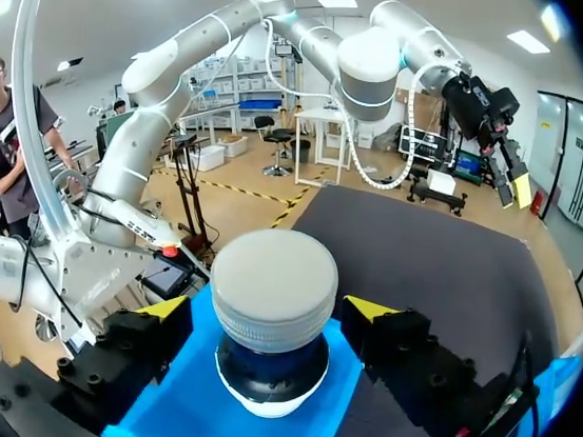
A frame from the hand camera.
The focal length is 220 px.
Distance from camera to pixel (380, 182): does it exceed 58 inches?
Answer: Yes.
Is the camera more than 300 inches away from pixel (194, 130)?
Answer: No.
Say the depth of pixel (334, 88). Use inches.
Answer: 15.1 inches.
